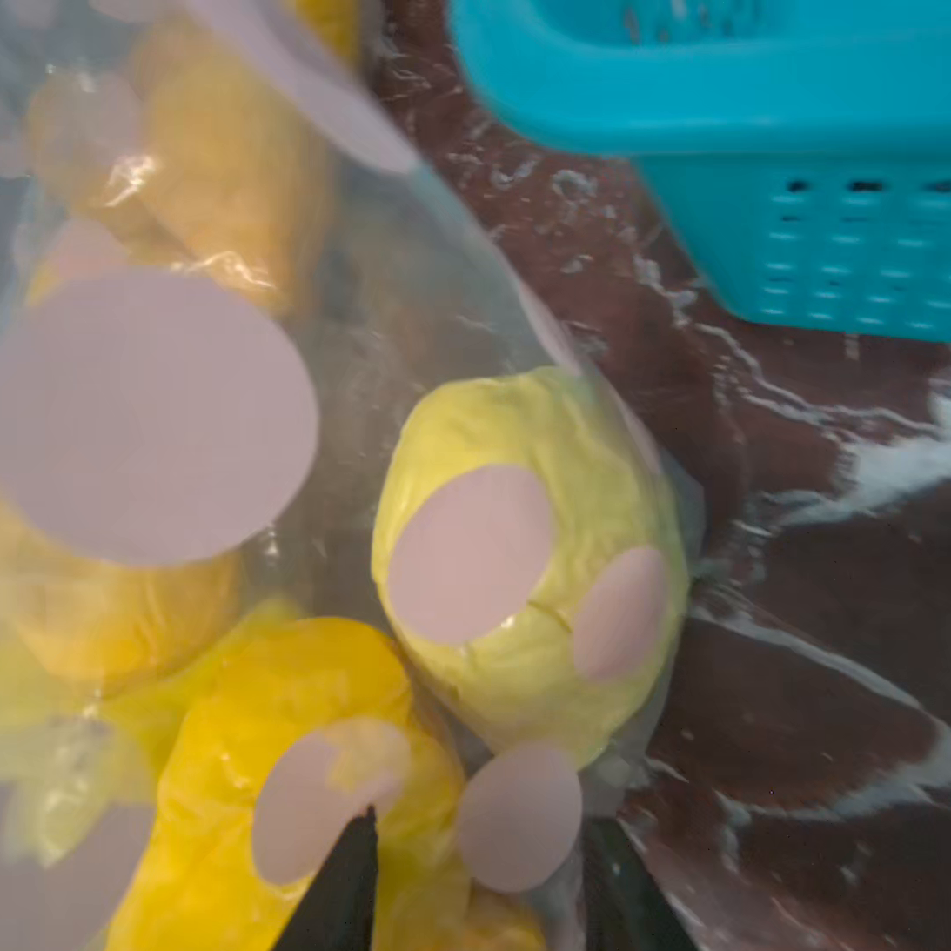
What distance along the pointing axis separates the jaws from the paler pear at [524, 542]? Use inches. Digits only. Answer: 1.0
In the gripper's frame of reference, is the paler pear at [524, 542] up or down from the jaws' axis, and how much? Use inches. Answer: up: 1.5
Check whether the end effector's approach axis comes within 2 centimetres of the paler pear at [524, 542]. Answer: No.
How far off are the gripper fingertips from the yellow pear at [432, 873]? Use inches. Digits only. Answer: 0.4
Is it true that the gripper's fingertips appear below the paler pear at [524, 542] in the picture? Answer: Yes.
